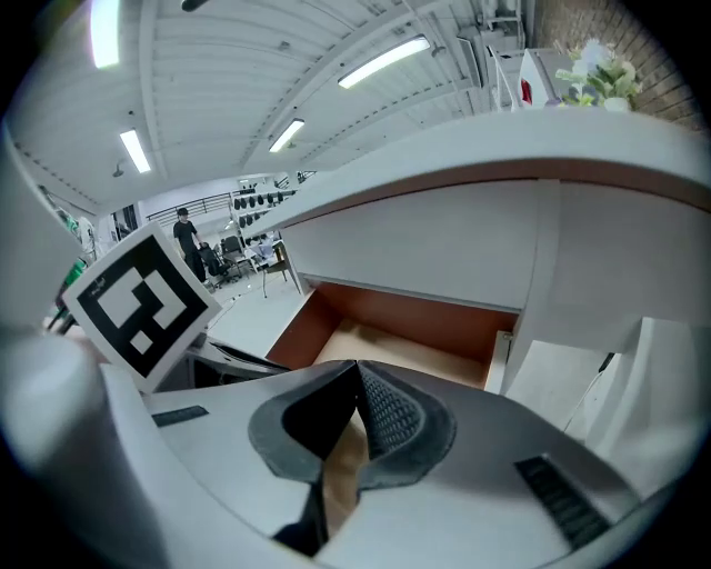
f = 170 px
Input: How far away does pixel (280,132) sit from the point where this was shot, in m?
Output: Approx. 2.46 metres
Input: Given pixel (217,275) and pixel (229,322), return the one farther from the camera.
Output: Pixel (217,275)
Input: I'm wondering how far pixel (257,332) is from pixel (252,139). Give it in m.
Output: Approx. 3.82 metres
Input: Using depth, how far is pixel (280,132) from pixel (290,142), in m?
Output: Approx. 0.56 metres
